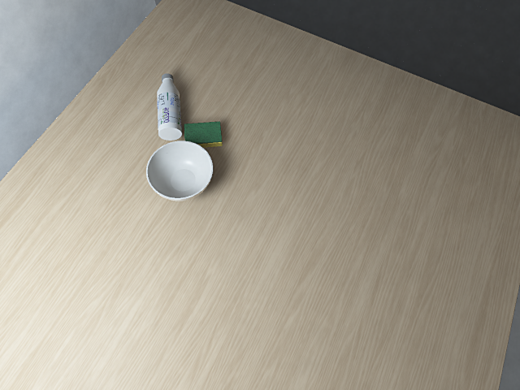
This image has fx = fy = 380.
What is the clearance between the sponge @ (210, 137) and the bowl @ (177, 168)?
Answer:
2.2 cm.
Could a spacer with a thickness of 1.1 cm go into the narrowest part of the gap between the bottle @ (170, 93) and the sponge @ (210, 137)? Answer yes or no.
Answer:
No.
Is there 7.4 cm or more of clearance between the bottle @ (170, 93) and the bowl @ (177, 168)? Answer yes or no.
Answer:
No.
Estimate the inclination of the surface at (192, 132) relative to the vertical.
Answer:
90 degrees.
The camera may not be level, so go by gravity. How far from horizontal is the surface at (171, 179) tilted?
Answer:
5 degrees.
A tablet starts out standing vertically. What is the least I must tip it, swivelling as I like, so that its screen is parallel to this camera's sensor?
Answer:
66 degrees.
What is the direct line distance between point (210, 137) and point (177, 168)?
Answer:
11.0 cm.
